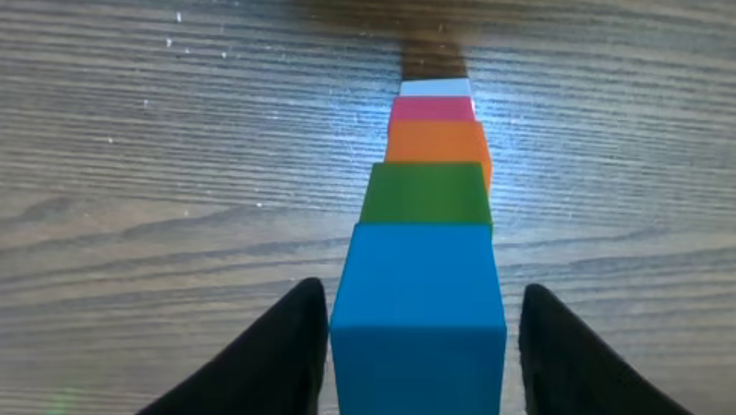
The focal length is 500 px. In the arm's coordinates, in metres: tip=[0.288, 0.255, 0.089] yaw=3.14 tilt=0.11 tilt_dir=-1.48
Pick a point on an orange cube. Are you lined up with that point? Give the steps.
Orange cube: at (425, 140)
Going straight down, the gripper lands at: (422, 307)
Gap right in the image ≈ -0.001 m
Gap up in the image ≈ 0.022 m
Image right, in the arm's axes = (cos(yaw), sin(yaw)) = (cos(3.14), sin(3.14)) = (-1.000, 0.002)
Image up, in the arm's axes = (-sin(yaw), cos(yaw)) = (-0.002, -1.000)
Move = gap right × image right + gap up × image up = -0.001 × (-1.000, 0.002) + 0.022 × (-0.002, -1.000) = (0.001, -0.022) m
Goal = tip + move = (0.288, 0.255) + (0.001, -0.022) = (0.289, 0.233) m
Length of the move = √(0.001² + (-0.022)²) = 0.022 m
Lined up (within 0.02 m)? 0.022 ≥ 0.02, so no
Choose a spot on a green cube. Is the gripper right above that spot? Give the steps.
Green cube: at (418, 193)
Going straight down, the gripper lands at: (422, 307)
Gap right in the image ≈ -0.002 m
Gap up in the image ≈ 0.020 m
Image right, in the arm's axes = (cos(yaw), sin(yaw)) = (cos(3.14), sin(3.14)) = (-1.000, 0.002)
Image up, in the arm's axes = (-sin(yaw), cos(yaw)) = (-0.002, -1.000)
Move = gap right × image right + gap up × image up = -0.002 × (-1.000, 0.002) + 0.020 × (-0.002, -1.000) = (0.002, -0.020) m
Goal = tip + move = (0.288, 0.255) + (0.002, -0.020) = (0.290, 0.235) m
Length of the move = √(0.002² + (-0.020)²) = 0.02010 m
Lined up (within 0.02 m)? 0.02010 ≥ 0.02, so no
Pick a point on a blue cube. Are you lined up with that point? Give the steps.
Blue cube: at (418, 315)
Going straight down, the gripper lands at: (422, 307)
Gap right in the image ≈ -0.001 m
Gap up in the image ≈ 0.015 m
Image right, in the arm's axes = (cos(yaw), sin(yaw)) = (cos(3.14), sin(3.14)) = (-1.000, 0.002)
Image up, in the arm's axes = (-sin(yaw), cos(yaw)) = (-0.002, -1.000)
Move = gap right × image right + gap up × image up = -0.001 × (-1.000, 0.002) + 0.015 × (-0.002, -1.000) = (0.001, -0.015) m
Goal = tip + move = (0.288, 0.255) + (0.001, -0.015) = (0.289, 0.240) m
Length of the move = √(0.001² + (-0.015)²) = 0.015 m
Lined up (within 0.02 m)? 0.015 < 0.02, so yes
